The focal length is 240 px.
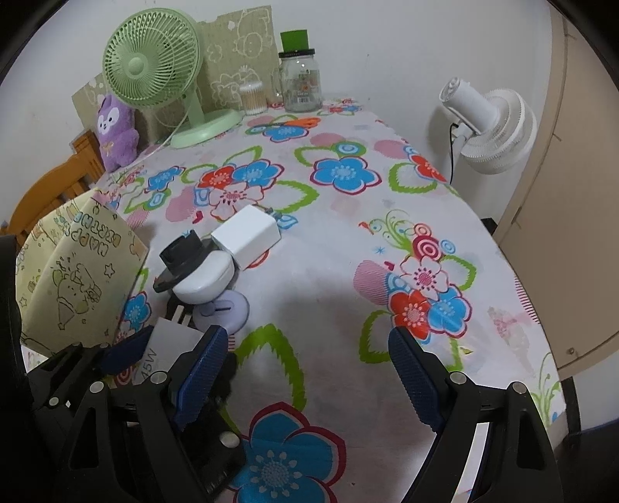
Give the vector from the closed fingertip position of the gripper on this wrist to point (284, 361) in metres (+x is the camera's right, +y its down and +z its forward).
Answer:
(-0.016, 0.027, 0.017)

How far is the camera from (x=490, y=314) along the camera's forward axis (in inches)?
5.62

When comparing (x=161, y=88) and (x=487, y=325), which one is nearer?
(x=487, y=325)

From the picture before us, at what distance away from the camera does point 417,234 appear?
0.648 ft

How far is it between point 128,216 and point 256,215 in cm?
24.0

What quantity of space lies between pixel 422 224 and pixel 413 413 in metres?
0.163

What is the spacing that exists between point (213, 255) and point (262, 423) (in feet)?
0.417

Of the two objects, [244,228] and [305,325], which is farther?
[244,228]

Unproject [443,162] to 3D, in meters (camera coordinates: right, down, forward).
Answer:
(0.500, -0.376, 0.712)

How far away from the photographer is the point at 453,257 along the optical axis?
17.8 cm

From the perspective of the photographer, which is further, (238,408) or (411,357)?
(238,408)

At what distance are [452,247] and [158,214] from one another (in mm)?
337

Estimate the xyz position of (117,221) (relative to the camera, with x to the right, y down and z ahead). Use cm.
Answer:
(-18.3, -4.2, 17.3)

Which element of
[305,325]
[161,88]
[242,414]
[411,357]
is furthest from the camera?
[161,88]

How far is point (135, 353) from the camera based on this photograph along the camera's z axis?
0.410 feet

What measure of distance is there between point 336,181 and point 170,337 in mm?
222

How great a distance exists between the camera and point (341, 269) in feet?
0.603

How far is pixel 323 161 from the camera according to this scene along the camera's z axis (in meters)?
0.283

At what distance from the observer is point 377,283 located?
173mm

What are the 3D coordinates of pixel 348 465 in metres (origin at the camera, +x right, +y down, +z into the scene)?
(0.024, 0.117, 0.101)

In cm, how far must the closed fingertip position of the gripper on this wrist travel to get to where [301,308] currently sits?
4.0

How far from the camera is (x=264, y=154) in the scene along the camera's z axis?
31.3 cm

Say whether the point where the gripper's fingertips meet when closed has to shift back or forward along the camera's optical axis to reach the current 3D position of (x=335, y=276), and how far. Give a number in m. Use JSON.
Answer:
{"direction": "forward", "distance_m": 0.051}

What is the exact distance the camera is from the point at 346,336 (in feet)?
0.497

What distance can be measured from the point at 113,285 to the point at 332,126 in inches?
15.27

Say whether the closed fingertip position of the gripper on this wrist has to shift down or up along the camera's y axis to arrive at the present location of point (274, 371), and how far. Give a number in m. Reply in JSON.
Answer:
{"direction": "down", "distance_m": 0.033}

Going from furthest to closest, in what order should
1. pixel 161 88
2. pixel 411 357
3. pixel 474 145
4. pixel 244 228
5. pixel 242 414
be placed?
pixel 474 145 > pixel 161 88 > pixel 244 228 > pixel 242 414 > pixel 411 357
